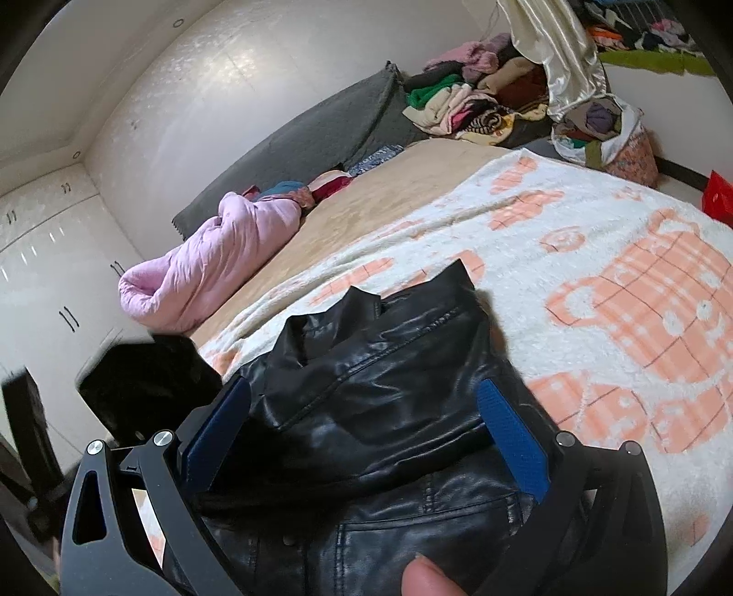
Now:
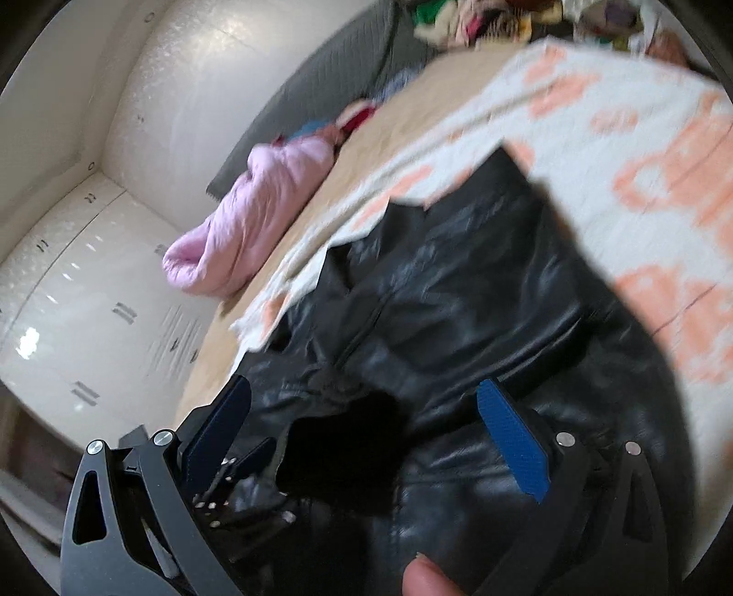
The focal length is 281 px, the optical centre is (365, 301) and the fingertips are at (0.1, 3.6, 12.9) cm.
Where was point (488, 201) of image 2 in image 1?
[438, 312]
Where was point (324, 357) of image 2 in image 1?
[272, 417]
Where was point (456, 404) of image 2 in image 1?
[391, 469]
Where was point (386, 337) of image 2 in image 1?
[336, 412]
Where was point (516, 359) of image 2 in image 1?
[441, 439]
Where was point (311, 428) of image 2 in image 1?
[260, 476]
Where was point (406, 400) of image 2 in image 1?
[350, 464]
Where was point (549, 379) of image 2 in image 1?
[466, 457]
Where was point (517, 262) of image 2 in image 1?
[454, 365]
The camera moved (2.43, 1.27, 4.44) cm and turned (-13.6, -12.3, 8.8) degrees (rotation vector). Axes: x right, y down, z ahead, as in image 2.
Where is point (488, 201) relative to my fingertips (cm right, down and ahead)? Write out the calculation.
Match in image 1: (438, 312)
Lens distortion: too large to triangulate
Depth by eye ≈ 19.6 cm
Right of the camera ≈ 9.7 cm
Down from the camera ≈ -7.9 cm
Offset = (right, down, depth) - fingertips = (9.7, -7.9, 19.6) - (0.1, 3.6, 12.9) = (9.6, -11.5, 6.7) cm
Between the fingers? no
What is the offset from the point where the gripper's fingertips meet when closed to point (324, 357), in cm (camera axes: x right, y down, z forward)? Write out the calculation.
Match in image 1: (272, 417)
Lens distortion: too large to triangulate
Depth by eye ≈ 29.9 cm
Right of the camera = (x - centre x) × depth / focal length = (324 - 365) × 29.9 / 281 = -4.4 cm
Down from the camera = (y - centre y) × depth / focal length = (357 - 301) × 29.9 / 281 = 6.0 cm
Offset = (right, down, depth) - fingertips = (-4.4, 6.0, 29.9) - (0.1, 3.6, 12.9) = (-4.5, 2.4, 17.0) cm
Between the fingers? no
